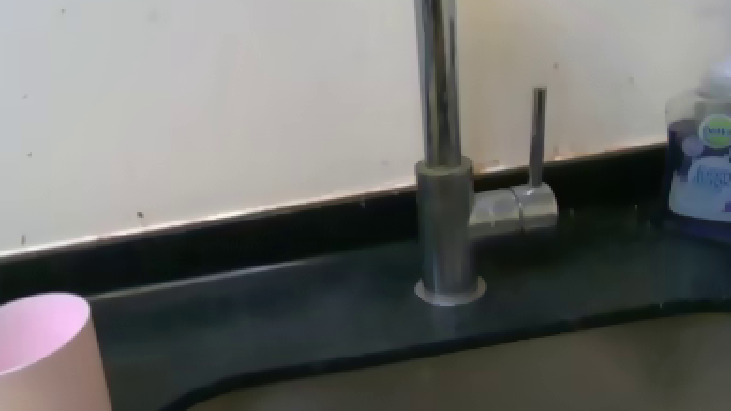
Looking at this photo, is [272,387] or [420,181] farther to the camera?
[420,181]

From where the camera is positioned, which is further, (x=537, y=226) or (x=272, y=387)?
(x=537, y=226)

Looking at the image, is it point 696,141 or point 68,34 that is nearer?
point 68,34

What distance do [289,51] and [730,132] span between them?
1.060ft

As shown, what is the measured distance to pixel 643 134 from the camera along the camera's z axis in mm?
555

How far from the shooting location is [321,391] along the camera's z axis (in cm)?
39.0

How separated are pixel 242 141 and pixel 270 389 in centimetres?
19.5

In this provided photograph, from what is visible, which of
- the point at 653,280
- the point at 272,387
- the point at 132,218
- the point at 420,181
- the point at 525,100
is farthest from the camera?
the point at 525,100

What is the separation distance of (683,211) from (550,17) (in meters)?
0.18

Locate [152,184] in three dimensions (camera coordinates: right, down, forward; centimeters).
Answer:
(-16.9, -1.7, 47.4)

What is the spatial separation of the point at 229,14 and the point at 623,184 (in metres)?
0.36

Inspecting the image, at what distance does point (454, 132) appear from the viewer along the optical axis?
41.5cm

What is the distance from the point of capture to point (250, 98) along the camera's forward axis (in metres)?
0.47

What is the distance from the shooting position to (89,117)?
0.45m

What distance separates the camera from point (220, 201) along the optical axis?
488 millimetres

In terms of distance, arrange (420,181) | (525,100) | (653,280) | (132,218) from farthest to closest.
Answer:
1. (525,100)
2. (132,218)
3. (653,280)
4. (420,181)

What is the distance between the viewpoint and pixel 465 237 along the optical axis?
0.43 m

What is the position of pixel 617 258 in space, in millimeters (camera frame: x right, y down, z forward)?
(184, 40, 477)

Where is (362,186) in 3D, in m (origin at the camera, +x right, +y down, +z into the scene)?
(-0.004, -0.014, 0.504)

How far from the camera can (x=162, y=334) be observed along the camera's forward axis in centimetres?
42.9

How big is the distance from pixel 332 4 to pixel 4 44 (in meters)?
0.24

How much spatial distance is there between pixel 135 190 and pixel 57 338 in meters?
0.18

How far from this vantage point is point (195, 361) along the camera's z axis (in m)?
0.40
